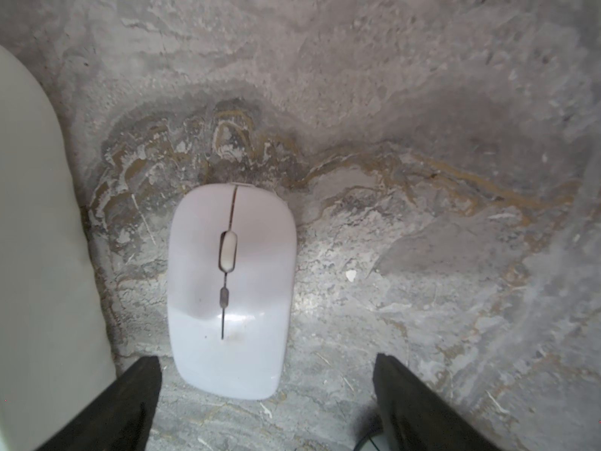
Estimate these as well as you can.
Q: What is the separation between the fingertips and the mouse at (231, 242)?
A: About 4.7 cm.
